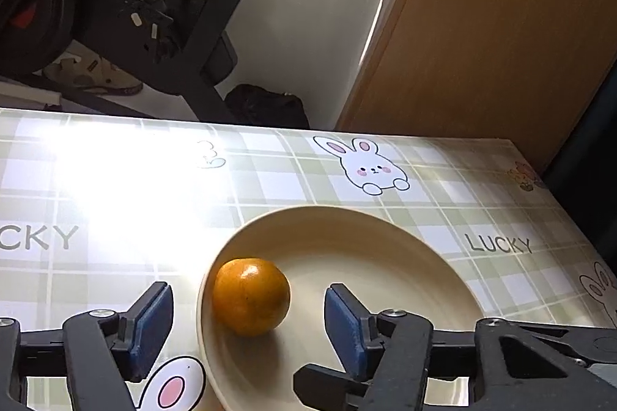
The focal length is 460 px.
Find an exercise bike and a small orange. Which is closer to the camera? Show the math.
Exercise bike: pixel (33, 2), depth ≈ 91.8 cm
Small orange: pixel (250, 291), depth ≈ 22.7 cm
Comparison: 22.7 < 91.8
Answer: small orange
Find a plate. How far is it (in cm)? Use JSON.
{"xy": [318, 245], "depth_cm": 30.5}
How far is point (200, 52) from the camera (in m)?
0.933
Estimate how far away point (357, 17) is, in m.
1.180
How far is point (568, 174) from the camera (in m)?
0.529
